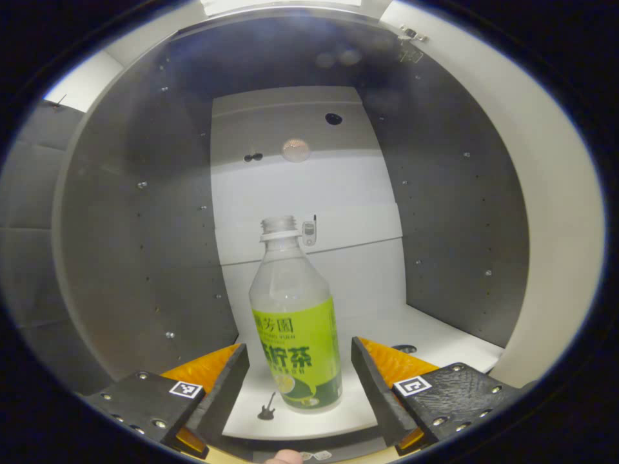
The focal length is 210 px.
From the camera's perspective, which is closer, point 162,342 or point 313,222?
point 162,342

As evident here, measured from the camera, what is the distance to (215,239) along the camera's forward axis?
383 mm

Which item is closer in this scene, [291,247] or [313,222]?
[291,247]

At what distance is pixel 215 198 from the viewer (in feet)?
1.292

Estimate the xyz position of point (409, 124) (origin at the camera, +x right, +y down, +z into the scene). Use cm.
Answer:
(18.8, -22.4, 30.1)

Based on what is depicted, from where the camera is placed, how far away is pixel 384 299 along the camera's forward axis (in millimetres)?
428

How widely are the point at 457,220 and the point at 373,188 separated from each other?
222mm

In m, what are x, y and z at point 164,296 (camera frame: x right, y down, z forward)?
(-0.155, 0.079, 0.172)

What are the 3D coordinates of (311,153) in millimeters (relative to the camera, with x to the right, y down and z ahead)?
(6, -197, 424)

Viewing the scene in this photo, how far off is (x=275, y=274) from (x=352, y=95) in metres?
0.575

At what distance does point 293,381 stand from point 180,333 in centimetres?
14.6

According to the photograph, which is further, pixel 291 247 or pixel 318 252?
pixel 318 252

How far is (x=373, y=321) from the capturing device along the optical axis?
366 mm

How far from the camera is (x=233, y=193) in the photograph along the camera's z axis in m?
0.399

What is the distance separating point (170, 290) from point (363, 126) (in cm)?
54.2

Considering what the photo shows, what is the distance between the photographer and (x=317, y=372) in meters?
0.130

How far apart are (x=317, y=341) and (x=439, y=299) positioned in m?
0.287

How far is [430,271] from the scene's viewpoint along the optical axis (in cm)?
32.9

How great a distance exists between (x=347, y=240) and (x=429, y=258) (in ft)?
0.563

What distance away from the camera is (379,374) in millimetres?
83

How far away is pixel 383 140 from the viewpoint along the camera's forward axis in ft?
1.353
